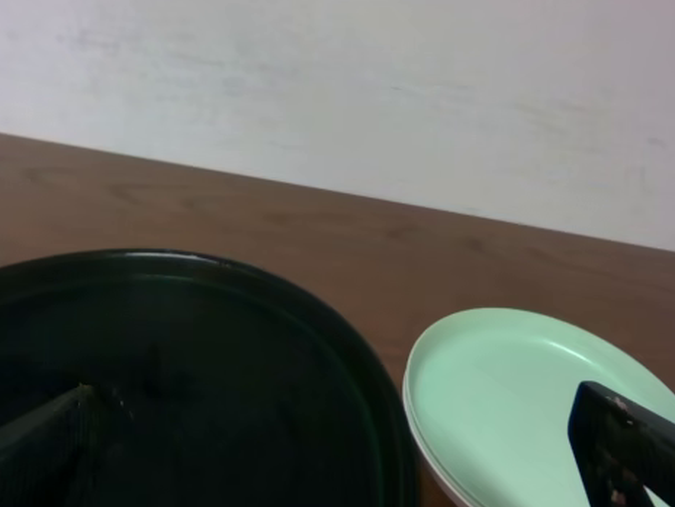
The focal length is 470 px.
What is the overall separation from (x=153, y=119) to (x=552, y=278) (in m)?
0.509

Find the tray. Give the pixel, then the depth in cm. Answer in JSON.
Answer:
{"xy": [158, 327], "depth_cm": 35.1}

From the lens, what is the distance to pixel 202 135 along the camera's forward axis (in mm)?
596

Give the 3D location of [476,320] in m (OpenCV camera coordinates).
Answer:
(0.102, 0.049, 0.348)

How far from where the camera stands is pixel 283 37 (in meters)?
0.526

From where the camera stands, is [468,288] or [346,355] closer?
[346,355]

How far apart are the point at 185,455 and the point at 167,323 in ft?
0.383

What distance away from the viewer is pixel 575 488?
0.275m

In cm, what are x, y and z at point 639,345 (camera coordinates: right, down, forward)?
(26.1, 7.9, 40.9)

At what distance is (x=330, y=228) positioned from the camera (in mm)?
519

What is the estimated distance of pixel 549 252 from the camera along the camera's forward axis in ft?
1.765

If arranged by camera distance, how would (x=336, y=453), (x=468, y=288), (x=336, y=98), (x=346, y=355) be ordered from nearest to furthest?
(x=336, y=453)
(x=346, y=355)
(x=468, y=288)
(x=336, y=98)

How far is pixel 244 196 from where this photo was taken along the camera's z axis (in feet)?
1.843

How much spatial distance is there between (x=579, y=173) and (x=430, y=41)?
0.759 feet

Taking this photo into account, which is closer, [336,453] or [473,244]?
[336,453]

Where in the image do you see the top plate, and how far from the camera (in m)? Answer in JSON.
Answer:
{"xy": [523, 385], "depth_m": 0.332}

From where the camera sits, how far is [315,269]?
17.61 inches

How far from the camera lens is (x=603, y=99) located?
0.511 meters

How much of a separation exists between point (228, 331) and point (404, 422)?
14.7 cm
